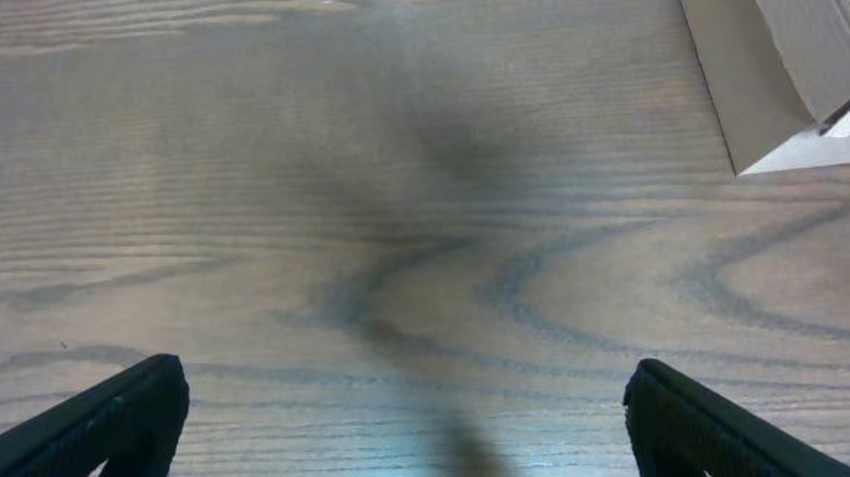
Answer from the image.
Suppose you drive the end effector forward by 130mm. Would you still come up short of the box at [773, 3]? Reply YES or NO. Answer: YES.
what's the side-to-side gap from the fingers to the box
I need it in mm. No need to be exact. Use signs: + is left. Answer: -178
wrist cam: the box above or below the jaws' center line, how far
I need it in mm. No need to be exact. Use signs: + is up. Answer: +64
